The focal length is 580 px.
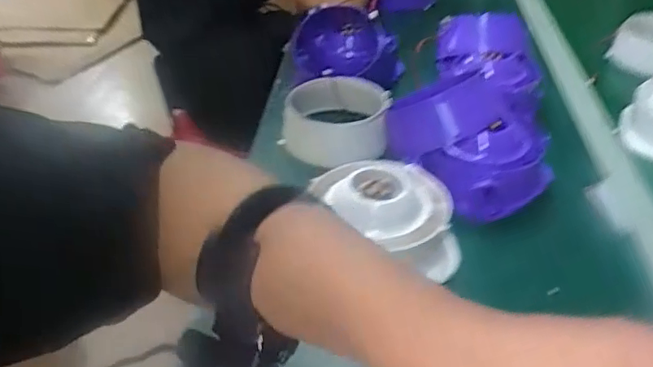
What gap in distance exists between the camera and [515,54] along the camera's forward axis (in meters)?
0.719

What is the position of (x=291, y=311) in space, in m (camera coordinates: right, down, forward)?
(-0.016, 0.059, 0.269)

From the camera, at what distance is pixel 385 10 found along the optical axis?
1.118 metres

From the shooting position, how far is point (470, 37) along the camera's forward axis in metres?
0.750

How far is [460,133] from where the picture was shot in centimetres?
58.3

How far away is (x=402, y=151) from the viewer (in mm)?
625

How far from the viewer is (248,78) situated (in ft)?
4.516

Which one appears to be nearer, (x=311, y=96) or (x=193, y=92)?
(x=311, y=96)

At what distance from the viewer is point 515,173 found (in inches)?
22.52

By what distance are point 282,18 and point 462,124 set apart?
2.948ft

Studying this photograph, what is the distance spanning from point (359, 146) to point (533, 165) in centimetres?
19.1

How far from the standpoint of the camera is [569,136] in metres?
0.627

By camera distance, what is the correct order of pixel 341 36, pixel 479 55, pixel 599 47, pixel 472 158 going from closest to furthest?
pixel 472 158
pixel 479 55
pixel 341 36
pixel 599 47

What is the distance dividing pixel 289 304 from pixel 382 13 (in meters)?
0.930

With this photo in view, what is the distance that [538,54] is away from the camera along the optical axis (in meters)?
0.723

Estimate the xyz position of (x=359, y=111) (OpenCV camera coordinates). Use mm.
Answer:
(43, -92, 746)

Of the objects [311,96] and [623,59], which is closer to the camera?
[311,96]

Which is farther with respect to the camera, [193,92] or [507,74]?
[193,92]

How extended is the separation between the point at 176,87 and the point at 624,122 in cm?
107.6

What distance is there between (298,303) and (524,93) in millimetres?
564

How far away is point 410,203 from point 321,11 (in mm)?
382

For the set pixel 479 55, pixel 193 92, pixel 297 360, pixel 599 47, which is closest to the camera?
pixel 297 360

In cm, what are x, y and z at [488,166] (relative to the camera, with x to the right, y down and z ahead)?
(16.4, -1.7, 57.8)
